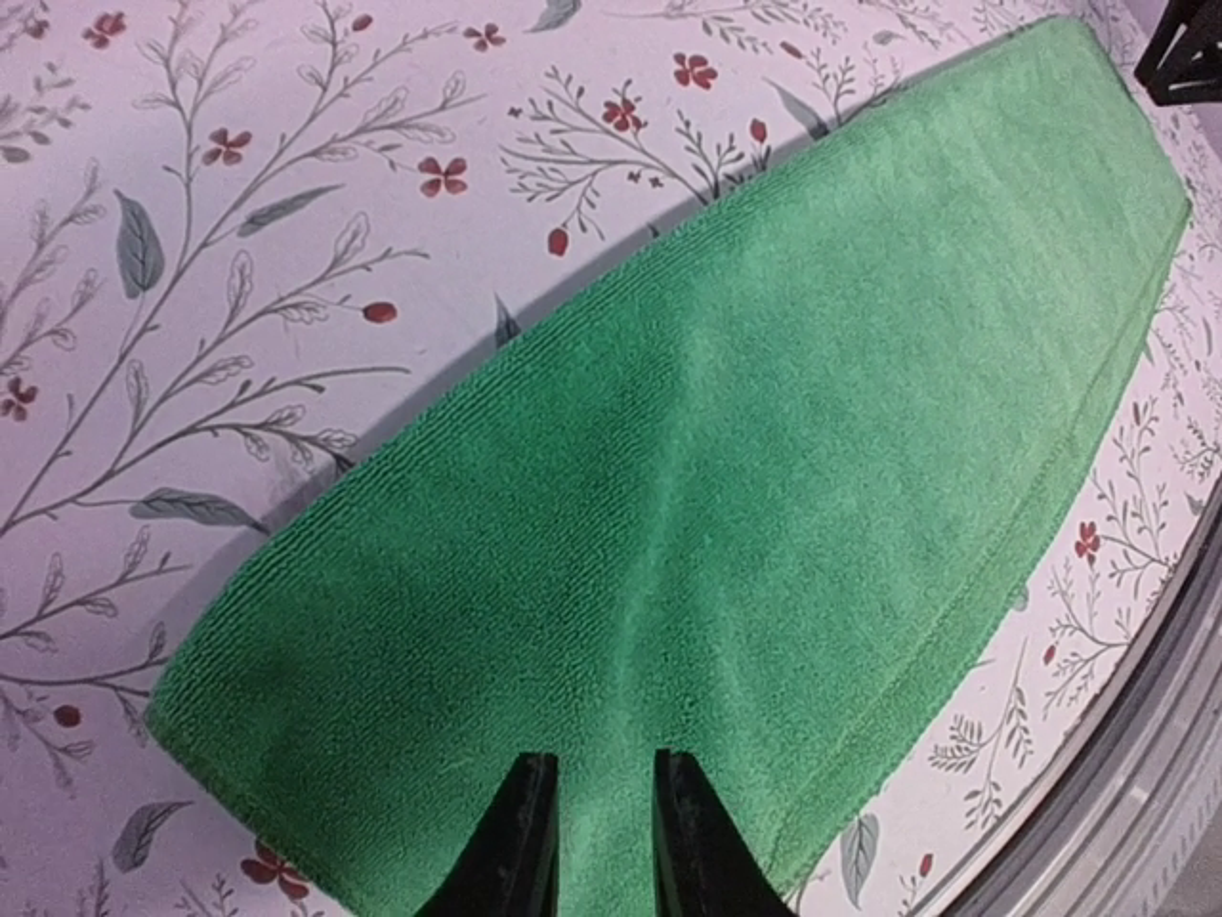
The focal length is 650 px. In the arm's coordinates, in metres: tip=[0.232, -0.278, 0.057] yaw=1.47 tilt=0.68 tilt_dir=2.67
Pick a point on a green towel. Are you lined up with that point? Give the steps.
Green towel: at (728, 520)
Going straight down, the gripper lands at: (550, 717)
Gap right in the picture ≈ 0.044 m
Gap up in the picture ≈ 0.046 m
Picture right, in the arm's axes = (cos(yaw), sin(yaw)) = (cos(1.47), sin(1.47)) = (0.101, 0.995)
Picture up, in the arm's axes = (-sin(yaw), cos(yaw)) = (-0.995, 0.101)
Move = gap right · picture right + gap up · picture up = 0.044 · (0.101, 0.995) + 0.046 · (-0.995, 0.101) = (-0.041, 0.048) m
New position = tip + move = (0.232, -0.278) + (-0.041, 0.048) = (0.191, -0.230) m
Length of the move = √((-0.041)² + 0.048²) = 0.063 m
Lined up (within 0.02 m)? 0.063 ≥ 0.02, so no
